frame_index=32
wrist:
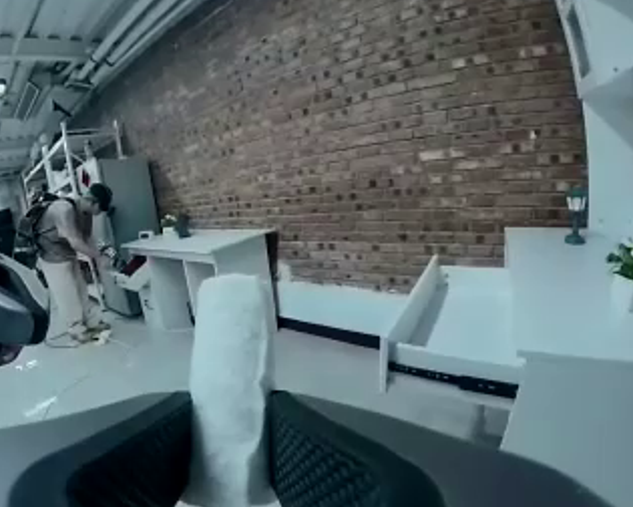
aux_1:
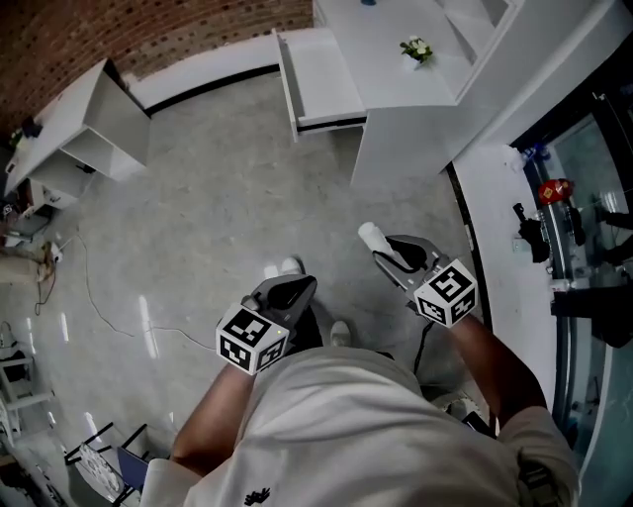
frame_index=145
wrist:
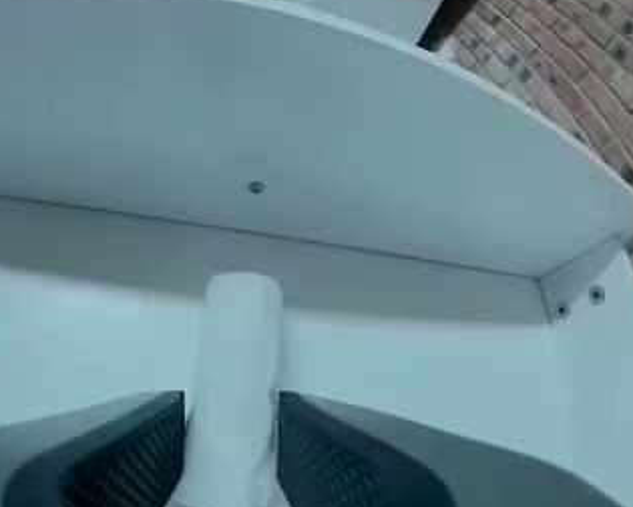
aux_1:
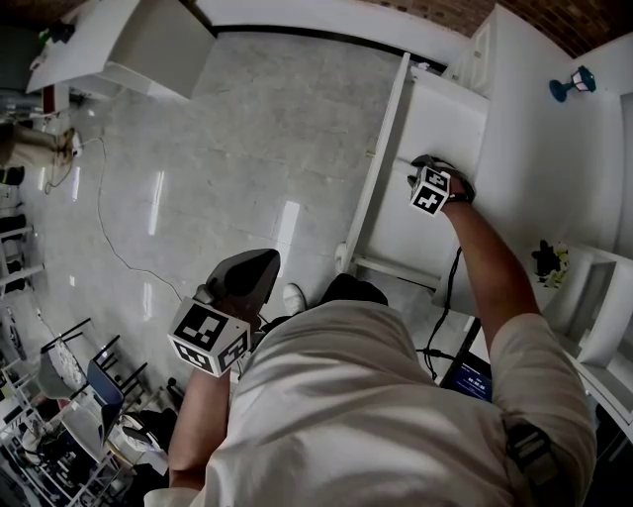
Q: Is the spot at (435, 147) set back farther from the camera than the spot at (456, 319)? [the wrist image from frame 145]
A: Nope
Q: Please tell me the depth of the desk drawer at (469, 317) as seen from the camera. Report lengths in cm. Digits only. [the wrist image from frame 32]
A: 89
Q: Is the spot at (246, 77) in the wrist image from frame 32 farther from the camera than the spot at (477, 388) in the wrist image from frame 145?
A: Yep
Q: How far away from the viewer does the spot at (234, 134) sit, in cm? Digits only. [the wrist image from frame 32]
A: 205
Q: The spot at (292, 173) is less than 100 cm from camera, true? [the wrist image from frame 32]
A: Nope
